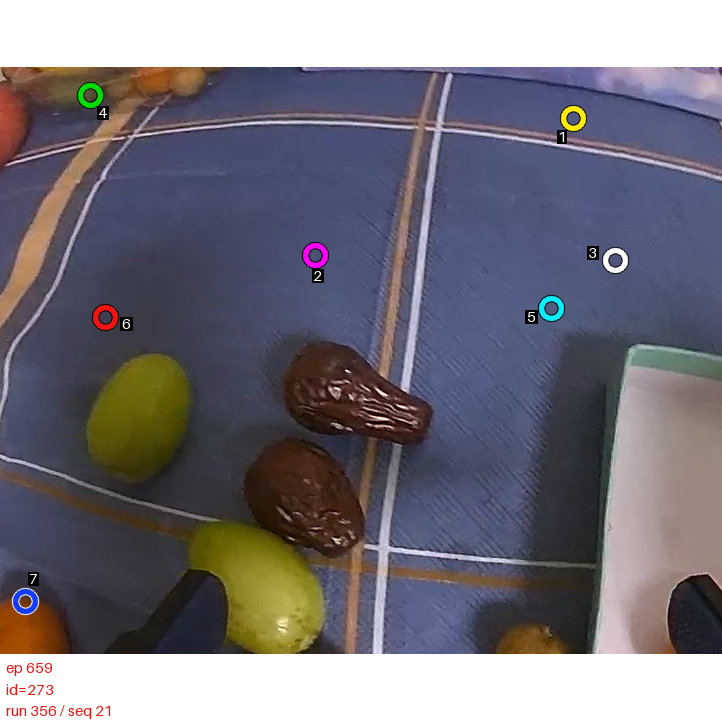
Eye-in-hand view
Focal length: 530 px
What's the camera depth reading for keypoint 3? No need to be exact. 225 mm.
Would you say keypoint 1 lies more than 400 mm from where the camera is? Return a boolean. False
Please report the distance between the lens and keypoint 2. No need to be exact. 242 mm.
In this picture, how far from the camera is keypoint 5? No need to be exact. 217 mm.
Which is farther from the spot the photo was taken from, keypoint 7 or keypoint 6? Keypoint 6.
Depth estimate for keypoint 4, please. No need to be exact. 339 mm.
